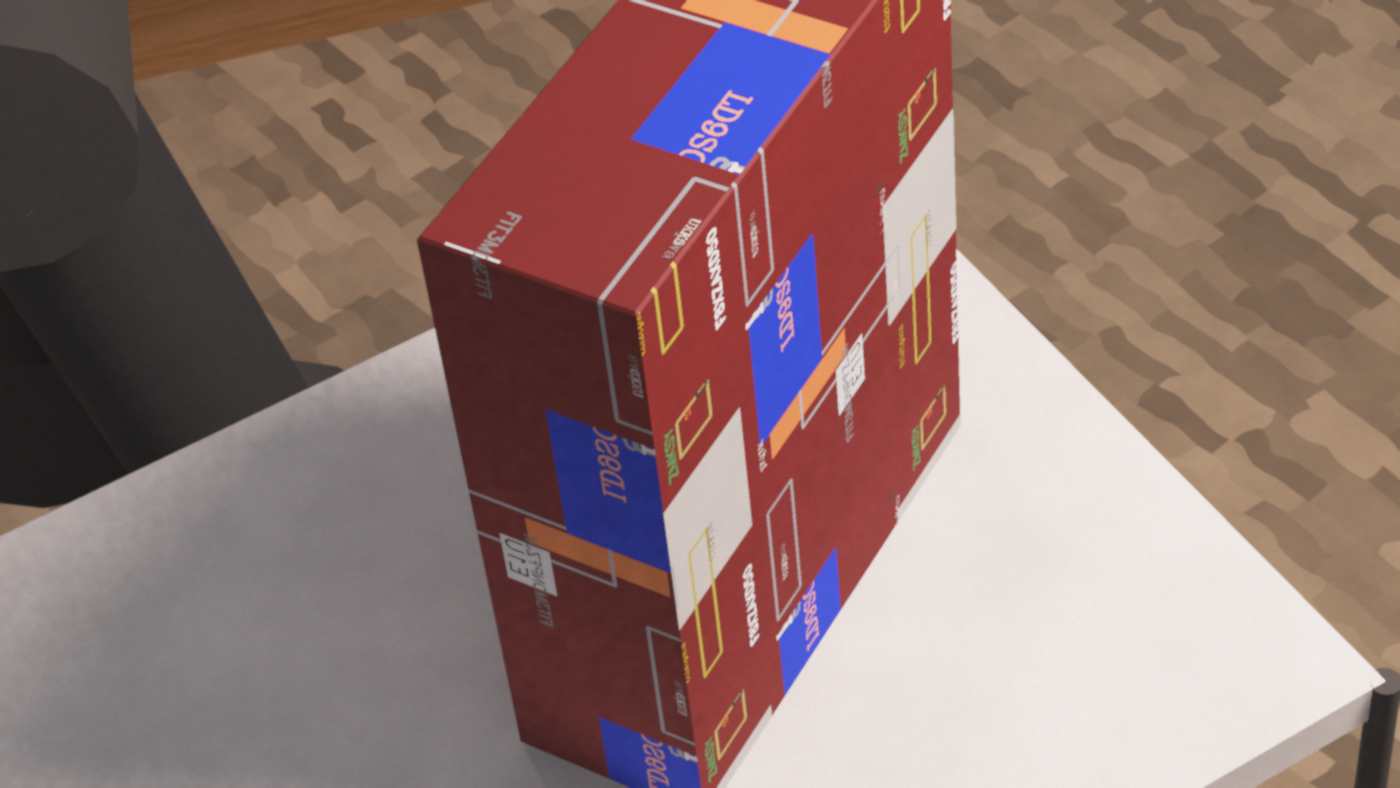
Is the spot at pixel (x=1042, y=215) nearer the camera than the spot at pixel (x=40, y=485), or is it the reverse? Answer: The spot at pixel (x=40, y=485).
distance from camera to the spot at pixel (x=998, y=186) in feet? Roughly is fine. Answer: Roughly 8 feet.
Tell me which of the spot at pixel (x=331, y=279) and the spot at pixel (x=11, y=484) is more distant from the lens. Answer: The spot at pixel (x=331, y=279).
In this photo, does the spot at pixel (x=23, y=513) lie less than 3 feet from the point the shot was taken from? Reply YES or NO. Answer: NO.
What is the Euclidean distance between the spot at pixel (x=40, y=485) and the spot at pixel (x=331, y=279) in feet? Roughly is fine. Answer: Roughly 4 feet.
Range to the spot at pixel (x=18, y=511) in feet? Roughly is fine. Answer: Roughly 7 feet.
